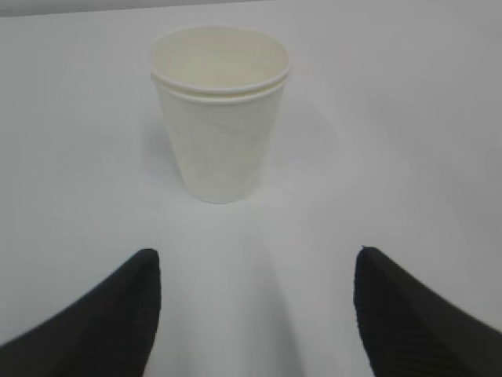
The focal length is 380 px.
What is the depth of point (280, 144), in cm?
28.0
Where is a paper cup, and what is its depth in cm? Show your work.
Pixel: (220, 76)
Edges: (207, 26), (255, 186)
Size in pixels = √((255 − 207)² + (186 − 26)²) = 167 px
True size ≈ 9.8 cm
Distance = focal length × true size / size in pixels = 380 × 9.8 / 167 = 22.3 cm
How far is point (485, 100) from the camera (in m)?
0.328
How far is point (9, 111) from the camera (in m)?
0.300
